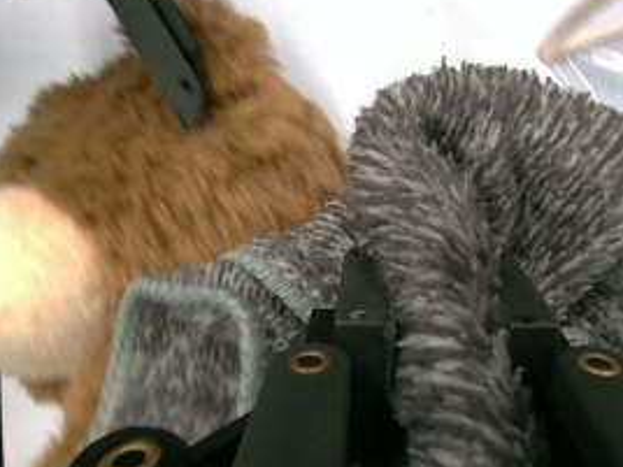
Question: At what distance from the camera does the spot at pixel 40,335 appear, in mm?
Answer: 135

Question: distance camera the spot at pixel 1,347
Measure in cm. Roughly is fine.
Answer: 14

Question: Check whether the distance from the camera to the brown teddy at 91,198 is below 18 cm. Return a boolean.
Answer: true

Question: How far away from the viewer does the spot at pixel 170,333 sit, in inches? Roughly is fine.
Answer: 4

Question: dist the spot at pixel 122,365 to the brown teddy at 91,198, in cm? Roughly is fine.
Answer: 6

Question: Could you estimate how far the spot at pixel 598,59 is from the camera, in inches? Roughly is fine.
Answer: 10

